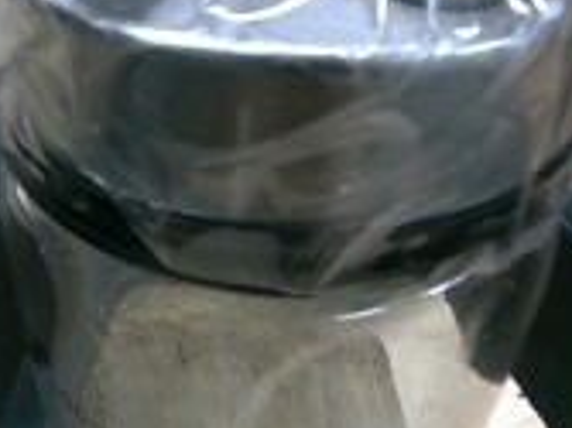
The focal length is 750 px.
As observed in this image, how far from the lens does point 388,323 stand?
5.1cm

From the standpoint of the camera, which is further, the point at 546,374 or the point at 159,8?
the point at 546,374

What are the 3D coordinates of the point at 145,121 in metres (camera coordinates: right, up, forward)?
(-0.008, 0.005, 0.041)

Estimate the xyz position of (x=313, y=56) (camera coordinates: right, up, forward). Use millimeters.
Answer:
(1, 8, 37)

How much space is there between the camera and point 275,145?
0.131ft

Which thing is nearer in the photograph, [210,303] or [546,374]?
[210,303]

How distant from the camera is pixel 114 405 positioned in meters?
0.06

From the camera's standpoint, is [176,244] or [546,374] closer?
[176,244]

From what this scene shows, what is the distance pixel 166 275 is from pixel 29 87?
15 millimetres

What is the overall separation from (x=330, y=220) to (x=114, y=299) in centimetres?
1.8

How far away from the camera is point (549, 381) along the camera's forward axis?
8.2 centimetres

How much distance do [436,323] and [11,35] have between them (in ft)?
0.11

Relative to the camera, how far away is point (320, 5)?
0.04 metres

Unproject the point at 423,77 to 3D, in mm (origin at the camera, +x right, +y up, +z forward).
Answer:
(7, 7, 38)

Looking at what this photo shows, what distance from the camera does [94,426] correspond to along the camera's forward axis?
0.220 ft

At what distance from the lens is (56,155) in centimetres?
4.6

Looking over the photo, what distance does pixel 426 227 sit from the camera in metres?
0.05

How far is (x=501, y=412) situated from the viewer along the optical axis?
0.616ft

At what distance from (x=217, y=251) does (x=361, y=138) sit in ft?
0.04
